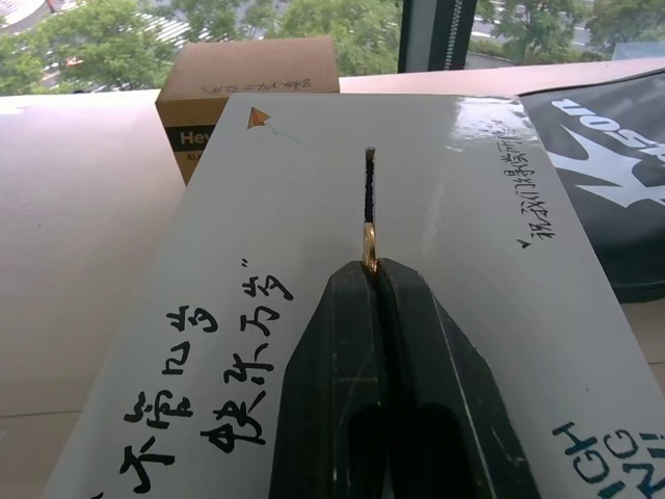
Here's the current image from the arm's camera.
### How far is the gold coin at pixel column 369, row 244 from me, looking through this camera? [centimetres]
10.2

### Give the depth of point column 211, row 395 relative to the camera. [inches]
3.5

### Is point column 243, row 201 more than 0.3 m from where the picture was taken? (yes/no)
No.

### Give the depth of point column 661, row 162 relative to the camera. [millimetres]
291

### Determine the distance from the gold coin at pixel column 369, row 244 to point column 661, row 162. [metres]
0.303

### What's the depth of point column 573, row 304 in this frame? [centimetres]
10.6

